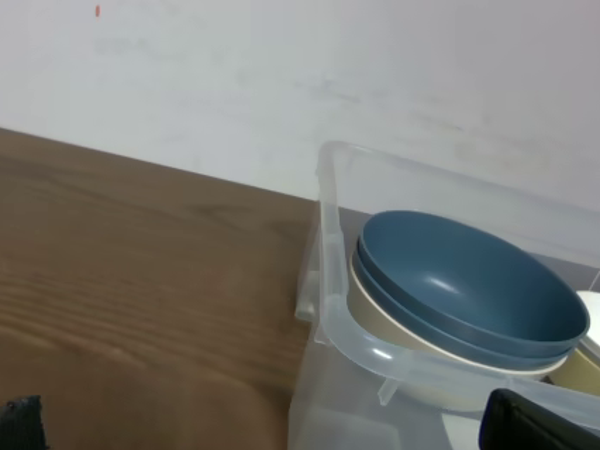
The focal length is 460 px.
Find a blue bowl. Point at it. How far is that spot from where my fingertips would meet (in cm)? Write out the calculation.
Where the fingertips would meet: pixel (249, 417), depth ~ 9.5 cm
Blue bowl: pixel (465, 282), depth ~ 39.5 cm
Forward = object depth - fingertip depth = 39.5 - 9.5 = 30.0 cm
Right of the fingertips ~ 18.4 cm
Down from the fingertips ~ -1.0 cm
Total distance = sqrt(forward**2 + right**2 + down**2) = sqrt(30.0**2 + 18.4**2 + (-1.0)**2) = 35.2 cm
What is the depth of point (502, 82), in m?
0.530
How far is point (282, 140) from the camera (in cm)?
58.2
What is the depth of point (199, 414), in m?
0.295
